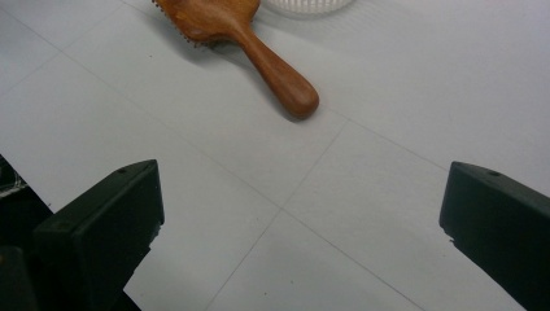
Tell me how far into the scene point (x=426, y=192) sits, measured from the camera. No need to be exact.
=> around 20 cm
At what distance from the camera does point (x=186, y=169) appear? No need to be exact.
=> around 23 cm
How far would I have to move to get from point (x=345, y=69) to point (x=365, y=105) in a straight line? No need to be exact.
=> around 4 cm
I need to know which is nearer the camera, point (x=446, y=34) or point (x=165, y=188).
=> point (x=165, y=188)
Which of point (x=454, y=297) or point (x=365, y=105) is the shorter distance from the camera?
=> point (x=454, y=297)
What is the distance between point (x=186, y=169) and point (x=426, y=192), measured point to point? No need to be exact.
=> around 18 cm
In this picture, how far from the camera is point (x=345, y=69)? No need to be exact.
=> around 26 cm
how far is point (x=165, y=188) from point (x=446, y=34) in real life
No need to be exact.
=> around 29 cm
